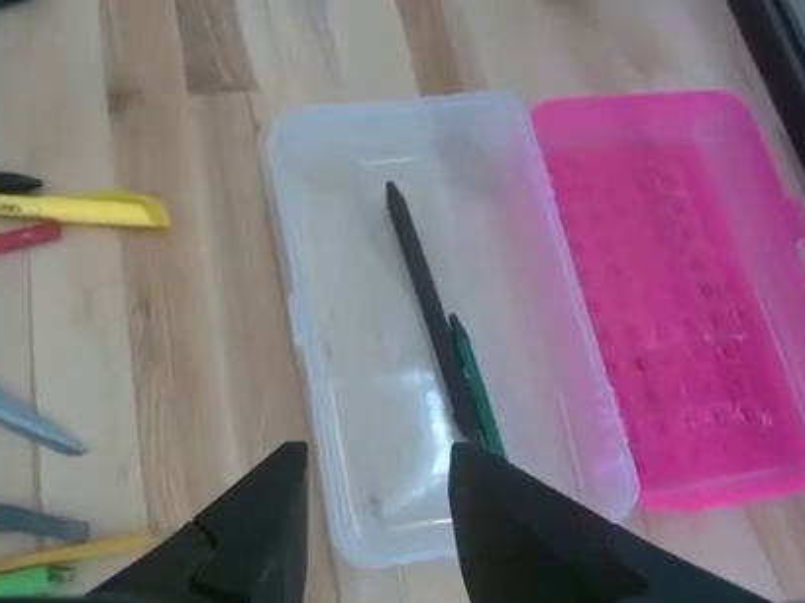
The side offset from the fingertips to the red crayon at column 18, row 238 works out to 15.8 centimeters to the left.
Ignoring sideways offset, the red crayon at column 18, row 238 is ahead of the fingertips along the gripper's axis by 21.6 centimeters.
